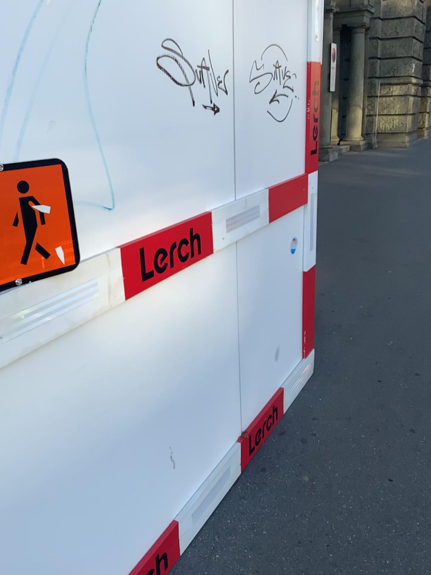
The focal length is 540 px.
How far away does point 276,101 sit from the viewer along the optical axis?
2189 millimetres

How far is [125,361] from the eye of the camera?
5.02ft

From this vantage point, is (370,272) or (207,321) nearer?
(207,321)

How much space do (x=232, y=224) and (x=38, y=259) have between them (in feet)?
3.27

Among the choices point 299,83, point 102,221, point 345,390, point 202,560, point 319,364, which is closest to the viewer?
point 102,221

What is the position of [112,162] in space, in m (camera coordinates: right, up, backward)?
(-0.26, 0.31, -1.36)

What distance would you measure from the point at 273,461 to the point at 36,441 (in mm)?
1329

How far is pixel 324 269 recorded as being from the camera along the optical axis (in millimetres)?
4710

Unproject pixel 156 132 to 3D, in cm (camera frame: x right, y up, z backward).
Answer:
(-17, 44, -152)

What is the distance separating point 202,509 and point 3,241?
4.50ft

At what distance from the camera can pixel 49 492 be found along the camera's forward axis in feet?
4.27

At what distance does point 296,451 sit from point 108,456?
3.75 feet

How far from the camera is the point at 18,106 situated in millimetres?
1081

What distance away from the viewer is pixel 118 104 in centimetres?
135

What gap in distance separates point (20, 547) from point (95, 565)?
313 millimetres

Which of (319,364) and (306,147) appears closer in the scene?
(306,147)

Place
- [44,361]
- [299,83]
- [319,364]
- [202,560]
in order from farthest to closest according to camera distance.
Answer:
[319,364]
[299,83]
[202,560]
[44,361]

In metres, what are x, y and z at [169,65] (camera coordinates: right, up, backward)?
(-0.13, 0.63, -1.54)

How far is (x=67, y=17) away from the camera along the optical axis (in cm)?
115

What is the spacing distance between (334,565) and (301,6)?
221cm

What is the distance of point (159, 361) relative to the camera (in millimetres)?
1686

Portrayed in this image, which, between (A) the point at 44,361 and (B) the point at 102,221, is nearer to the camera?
(A) the point at 44,361

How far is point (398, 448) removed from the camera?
7.87 feet
